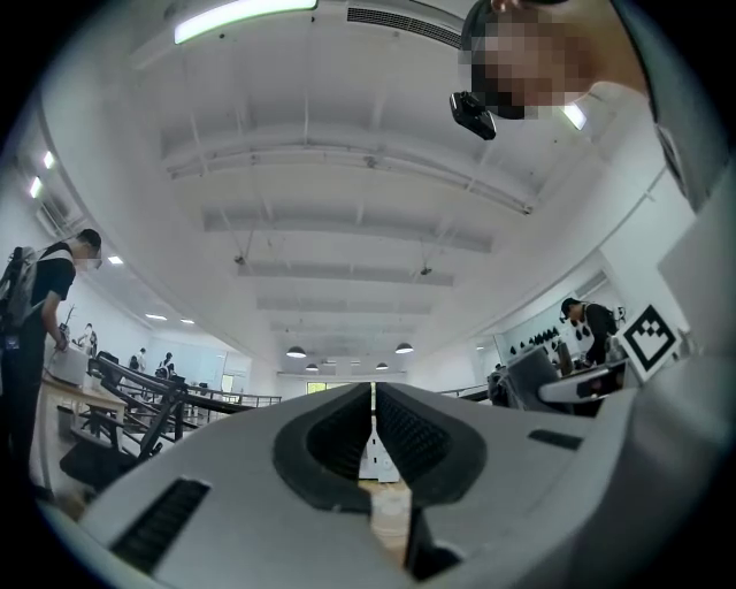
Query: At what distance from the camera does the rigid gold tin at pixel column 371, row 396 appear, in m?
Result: I can't find the rigid gold tin in this picture.
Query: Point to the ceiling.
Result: column 344, row 171
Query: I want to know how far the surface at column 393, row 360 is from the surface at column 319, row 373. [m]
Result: 3.28 m
